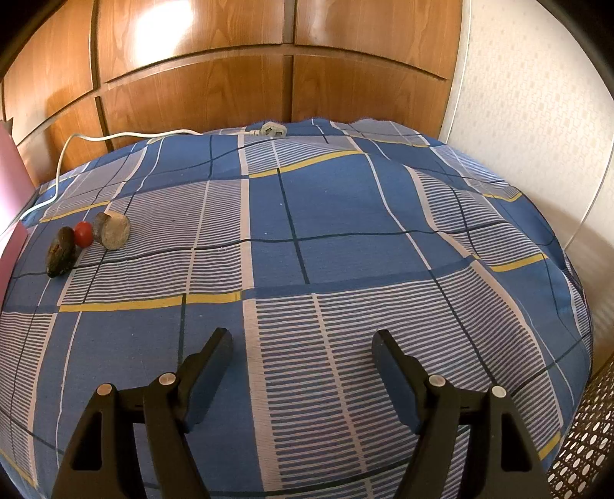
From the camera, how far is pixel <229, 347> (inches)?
roughly 4.1in

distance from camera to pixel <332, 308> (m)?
roughly 0.133m

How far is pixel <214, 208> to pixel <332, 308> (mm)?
roughly 137mm

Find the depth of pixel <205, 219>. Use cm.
roughly 18.6cm

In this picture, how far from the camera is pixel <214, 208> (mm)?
roughly 196mm

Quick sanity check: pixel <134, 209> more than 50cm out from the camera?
no

